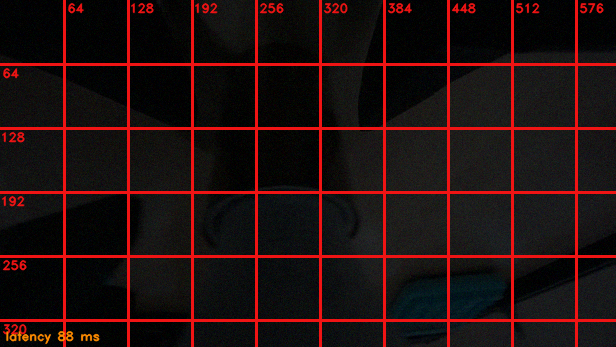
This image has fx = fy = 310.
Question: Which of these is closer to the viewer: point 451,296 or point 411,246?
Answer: point 411,246

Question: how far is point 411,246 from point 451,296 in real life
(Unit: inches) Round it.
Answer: 4

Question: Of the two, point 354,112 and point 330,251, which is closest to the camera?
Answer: point 330,251

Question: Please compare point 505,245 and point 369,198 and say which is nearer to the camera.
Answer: point 369,198

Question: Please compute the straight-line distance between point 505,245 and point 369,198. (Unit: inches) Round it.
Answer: 7

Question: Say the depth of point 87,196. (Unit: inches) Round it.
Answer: 7

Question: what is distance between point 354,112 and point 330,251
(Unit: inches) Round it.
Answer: 4

